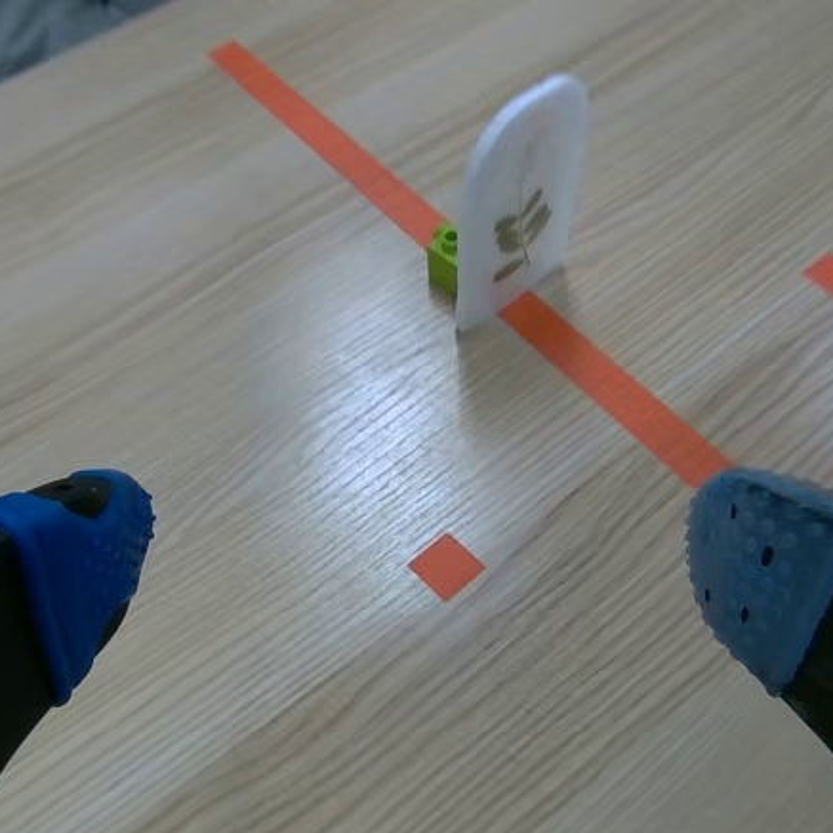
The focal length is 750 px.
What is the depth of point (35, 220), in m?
0.376
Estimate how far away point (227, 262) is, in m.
0.352
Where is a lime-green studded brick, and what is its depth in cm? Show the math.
Pixel: (441, 256)
Edges: (442, 223), (442, 286)
Apparent size = 286 - 223 = 63 px
True size ~ 2.7 cm
Distance from the camera = focal length * true size / apparent size = 750 * 2.7 / 63 = 32.1 cm
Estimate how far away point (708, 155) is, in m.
0.357
